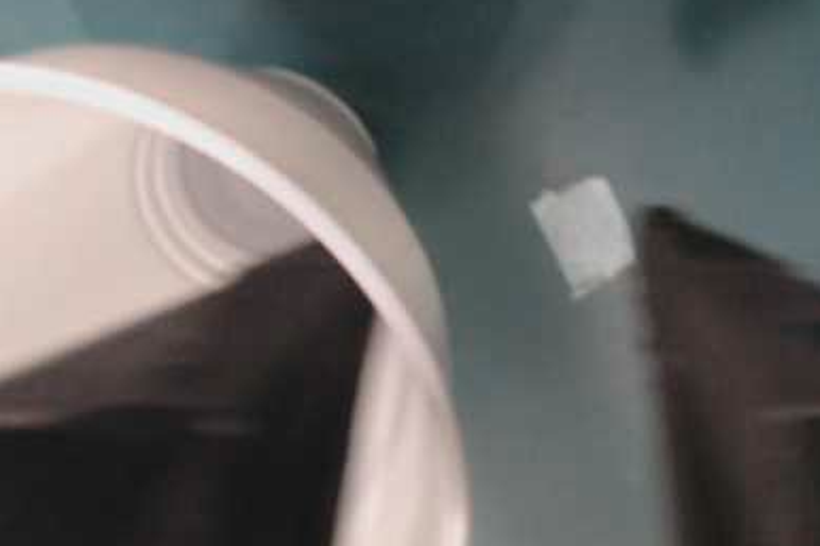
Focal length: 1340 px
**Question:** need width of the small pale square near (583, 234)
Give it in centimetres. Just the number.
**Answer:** 1.3

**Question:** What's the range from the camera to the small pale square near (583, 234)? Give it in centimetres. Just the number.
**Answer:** 20.1

